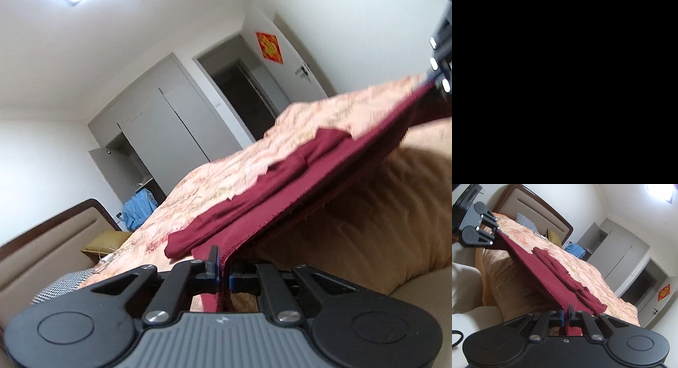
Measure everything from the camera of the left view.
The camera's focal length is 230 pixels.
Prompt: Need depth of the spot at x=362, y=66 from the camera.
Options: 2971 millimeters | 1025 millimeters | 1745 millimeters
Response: 1745 millimeters

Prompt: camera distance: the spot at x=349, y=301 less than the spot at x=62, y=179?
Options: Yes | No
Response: Yes

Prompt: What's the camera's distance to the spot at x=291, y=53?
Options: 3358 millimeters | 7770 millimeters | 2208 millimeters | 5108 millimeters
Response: 2208 millimeters

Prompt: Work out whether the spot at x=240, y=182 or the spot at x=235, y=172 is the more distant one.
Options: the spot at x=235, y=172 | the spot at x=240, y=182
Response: the spot at x=235, y=172

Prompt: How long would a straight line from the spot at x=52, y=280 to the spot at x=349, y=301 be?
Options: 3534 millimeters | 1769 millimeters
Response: 1769 millimeters

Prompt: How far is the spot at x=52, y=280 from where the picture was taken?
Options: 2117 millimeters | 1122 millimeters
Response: 1122 millimeters

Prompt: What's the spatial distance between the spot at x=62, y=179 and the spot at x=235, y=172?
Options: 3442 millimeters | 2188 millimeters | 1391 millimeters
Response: 2188 millimeters

